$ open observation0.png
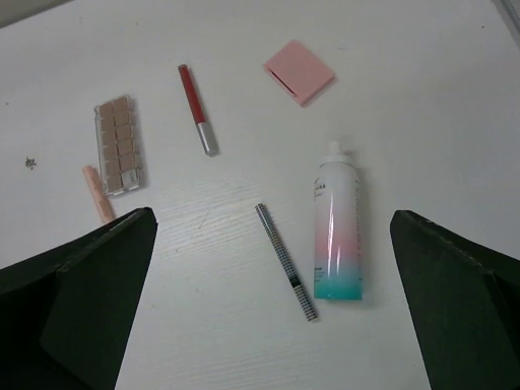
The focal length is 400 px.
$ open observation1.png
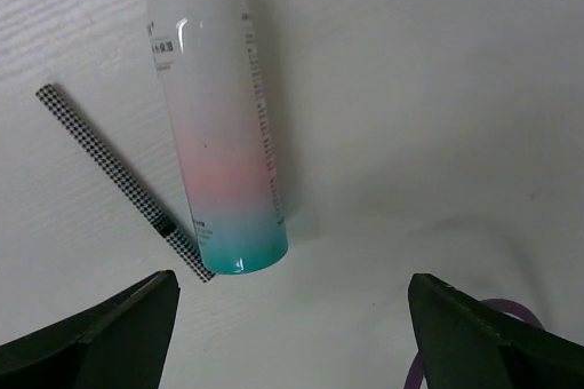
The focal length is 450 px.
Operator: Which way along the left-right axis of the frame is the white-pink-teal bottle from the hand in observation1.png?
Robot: Left
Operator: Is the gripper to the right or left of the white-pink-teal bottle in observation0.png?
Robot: Left
